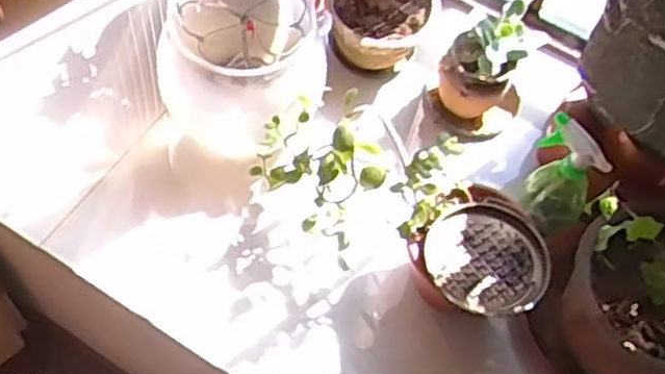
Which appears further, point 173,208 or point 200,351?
point 173,208

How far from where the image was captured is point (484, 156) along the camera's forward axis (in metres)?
1.22

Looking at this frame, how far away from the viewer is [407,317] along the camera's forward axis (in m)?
1.07

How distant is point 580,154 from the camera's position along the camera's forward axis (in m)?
0.99

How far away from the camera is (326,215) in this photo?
1007mm

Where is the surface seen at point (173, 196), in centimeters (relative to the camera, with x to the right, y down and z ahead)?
(-23.4, 1.4, 112.5)

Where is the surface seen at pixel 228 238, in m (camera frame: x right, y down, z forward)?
(-0.148, 0.072, 1.089)

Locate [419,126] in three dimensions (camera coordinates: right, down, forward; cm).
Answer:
(13.6, -9.4, 121.6)

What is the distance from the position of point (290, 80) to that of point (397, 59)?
0.25 metres

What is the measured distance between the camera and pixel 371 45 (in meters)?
1.15

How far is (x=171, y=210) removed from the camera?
1105mm

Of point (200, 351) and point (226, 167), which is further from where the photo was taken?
point (226, 167)

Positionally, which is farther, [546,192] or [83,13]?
[83,13]

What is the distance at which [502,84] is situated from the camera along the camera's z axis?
1.16 metres

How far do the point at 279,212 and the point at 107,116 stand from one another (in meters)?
0.35

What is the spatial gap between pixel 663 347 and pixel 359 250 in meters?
0.37

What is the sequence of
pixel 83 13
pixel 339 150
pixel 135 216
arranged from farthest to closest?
pixel 83 13 → pixel 135 216 → pixel 339 150

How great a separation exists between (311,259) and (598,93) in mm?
446

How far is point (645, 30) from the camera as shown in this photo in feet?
3.02

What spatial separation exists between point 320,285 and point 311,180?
0.513 ft

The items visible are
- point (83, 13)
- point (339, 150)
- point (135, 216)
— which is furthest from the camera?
point (83, 13)

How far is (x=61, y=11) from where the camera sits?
1.23 meters

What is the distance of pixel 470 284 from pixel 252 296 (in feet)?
1.00
